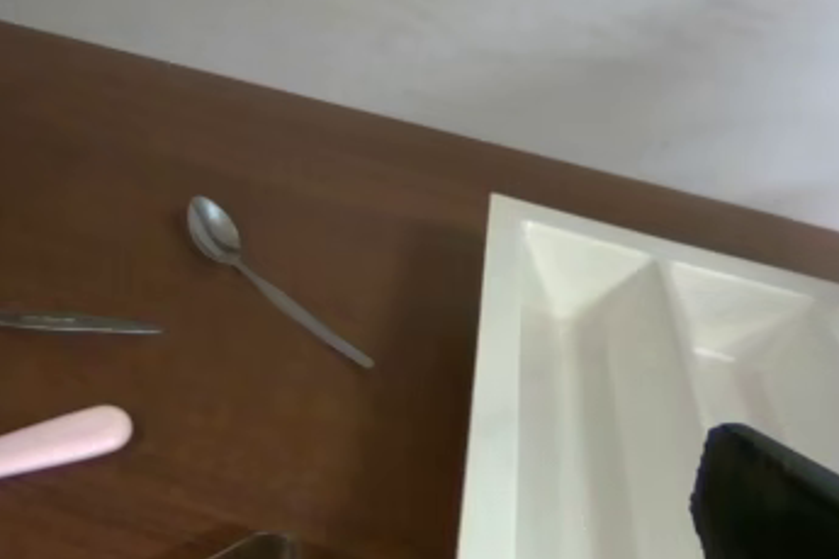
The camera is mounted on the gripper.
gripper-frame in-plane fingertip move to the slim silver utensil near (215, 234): left: 63 millimetres; down: 142 millimetres
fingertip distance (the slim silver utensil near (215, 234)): 349 millimetres
